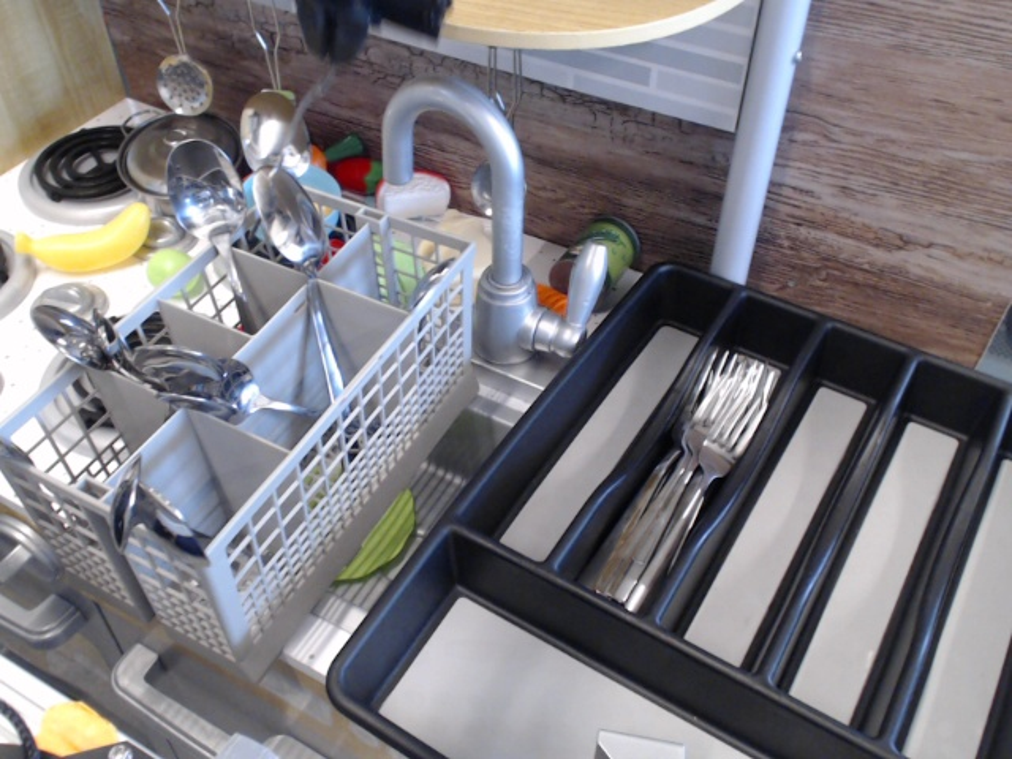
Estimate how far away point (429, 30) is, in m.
0.470
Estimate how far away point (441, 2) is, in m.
0.450
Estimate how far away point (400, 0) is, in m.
0.464
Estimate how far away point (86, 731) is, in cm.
25.9
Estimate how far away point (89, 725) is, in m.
0.260
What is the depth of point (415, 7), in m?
0.465
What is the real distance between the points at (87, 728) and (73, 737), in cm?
0.4
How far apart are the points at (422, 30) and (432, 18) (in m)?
0.010
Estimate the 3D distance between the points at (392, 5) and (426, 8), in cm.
1.6
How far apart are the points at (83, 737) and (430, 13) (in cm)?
34.8
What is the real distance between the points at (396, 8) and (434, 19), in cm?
1.9
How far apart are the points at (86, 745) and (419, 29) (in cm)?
35.1
